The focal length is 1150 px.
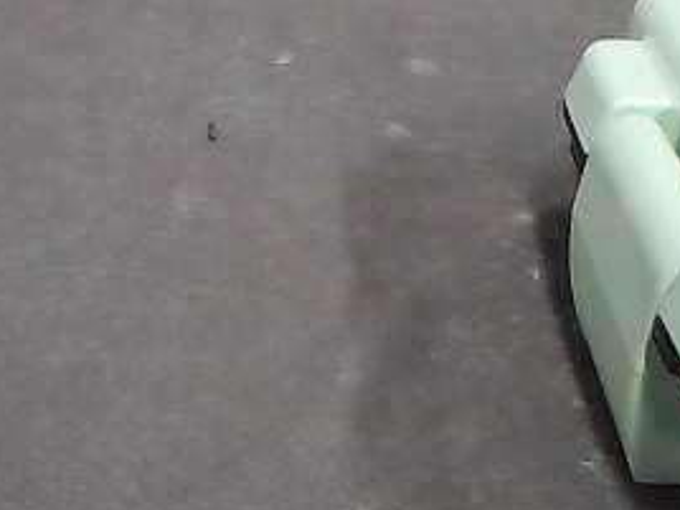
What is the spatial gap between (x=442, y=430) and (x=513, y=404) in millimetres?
25

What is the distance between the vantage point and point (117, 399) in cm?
31.8

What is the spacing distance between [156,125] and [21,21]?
0.124 m

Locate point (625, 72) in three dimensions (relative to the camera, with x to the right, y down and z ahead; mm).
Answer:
(84, -54, 338)

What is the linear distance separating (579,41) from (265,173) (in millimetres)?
215

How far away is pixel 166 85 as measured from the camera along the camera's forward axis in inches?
19.48

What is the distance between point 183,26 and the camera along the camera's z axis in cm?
55.4

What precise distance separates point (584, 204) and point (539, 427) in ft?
0.218

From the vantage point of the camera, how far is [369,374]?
337 millimetres

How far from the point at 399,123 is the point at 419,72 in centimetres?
5.5

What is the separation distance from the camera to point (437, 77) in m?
0.522

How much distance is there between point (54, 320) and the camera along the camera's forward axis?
1.138 feet

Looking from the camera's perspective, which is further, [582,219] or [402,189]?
[402,189]

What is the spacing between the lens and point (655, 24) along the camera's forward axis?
358 millimetres

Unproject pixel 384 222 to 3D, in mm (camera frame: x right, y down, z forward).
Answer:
(16, -12, 410)

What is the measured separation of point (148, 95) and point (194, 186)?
8.0cm

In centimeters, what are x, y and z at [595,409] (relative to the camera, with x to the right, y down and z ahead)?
(7.4, 4.5, 33.0)

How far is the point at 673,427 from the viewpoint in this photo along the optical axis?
28.5 cm

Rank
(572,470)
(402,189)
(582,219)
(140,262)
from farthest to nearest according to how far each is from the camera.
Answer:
(402,189), (140,262), (582,219), (572,470)

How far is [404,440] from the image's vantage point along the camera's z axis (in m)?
0.313

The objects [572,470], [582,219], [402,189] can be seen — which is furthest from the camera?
[402,189]

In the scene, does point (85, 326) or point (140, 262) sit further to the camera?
point (140, 262)
